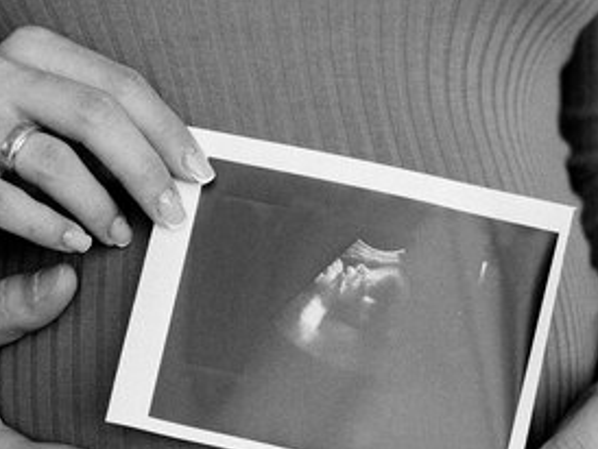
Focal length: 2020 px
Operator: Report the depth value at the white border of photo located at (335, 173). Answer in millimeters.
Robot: 535 millimeters
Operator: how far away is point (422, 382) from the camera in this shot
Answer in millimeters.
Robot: 547 millimeters
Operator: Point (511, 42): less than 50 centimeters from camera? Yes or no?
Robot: no
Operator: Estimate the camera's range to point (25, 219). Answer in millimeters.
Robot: 540 millimeters
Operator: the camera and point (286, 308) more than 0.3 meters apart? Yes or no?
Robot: yes
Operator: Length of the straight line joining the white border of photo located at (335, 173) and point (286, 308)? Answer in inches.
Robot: 1.5 inches
